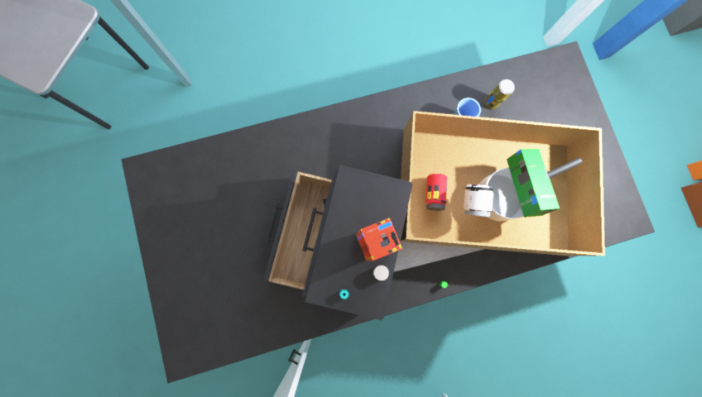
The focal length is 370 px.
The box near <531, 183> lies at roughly 1.1 meters from the camera.
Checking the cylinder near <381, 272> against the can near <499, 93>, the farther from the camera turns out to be the can.
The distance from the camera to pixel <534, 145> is 1.3 meters.
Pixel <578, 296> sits 1.9 meters from the camera.
